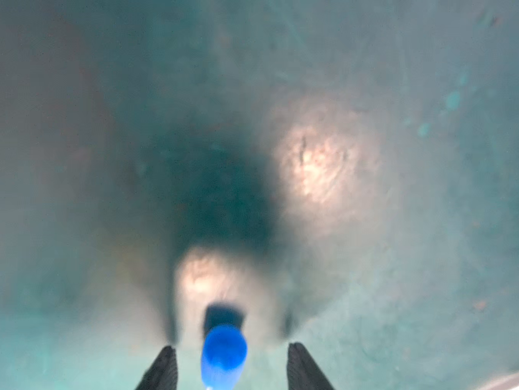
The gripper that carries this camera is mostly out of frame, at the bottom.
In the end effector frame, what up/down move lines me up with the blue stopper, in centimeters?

Go 0.8 cm up.

